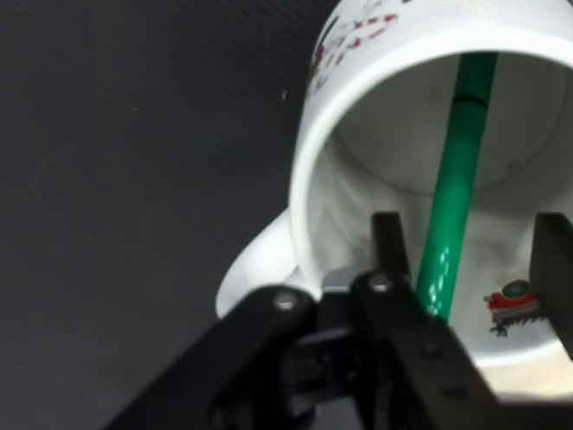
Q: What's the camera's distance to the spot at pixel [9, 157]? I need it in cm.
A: Close to 27.5 centimeters.
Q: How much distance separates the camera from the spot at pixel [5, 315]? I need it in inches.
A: 12.5 inches.
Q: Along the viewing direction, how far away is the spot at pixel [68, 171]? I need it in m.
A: Approximately 0.274 meters.
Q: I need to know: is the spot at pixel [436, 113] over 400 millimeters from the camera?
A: no
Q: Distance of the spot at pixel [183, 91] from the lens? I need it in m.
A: Maybe 0.249 meters.
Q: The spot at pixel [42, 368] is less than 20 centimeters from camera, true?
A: no
